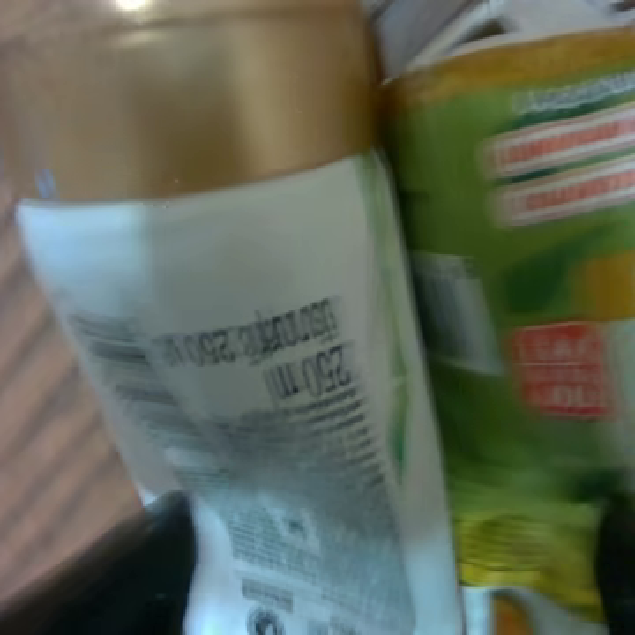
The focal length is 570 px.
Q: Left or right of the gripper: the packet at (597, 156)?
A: right
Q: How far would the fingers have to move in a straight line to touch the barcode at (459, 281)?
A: 0.043 metres
